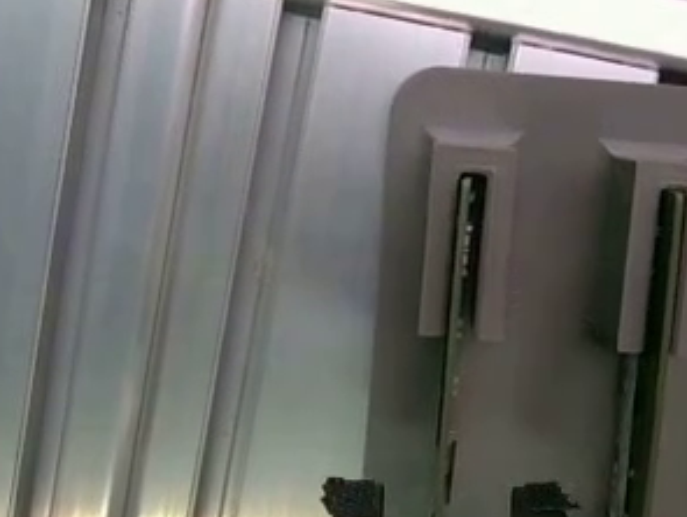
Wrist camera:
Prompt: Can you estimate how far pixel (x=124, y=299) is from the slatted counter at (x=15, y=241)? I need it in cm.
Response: 2.6cm

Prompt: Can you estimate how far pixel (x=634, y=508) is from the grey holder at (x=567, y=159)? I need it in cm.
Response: 6.9cm

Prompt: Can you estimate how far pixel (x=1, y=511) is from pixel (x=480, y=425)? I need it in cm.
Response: 10.8cm

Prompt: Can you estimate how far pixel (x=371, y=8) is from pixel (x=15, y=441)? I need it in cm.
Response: 12.1cm

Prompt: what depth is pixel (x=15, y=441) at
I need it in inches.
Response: 8.1in

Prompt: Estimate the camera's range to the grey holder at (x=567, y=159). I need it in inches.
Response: 7.1in

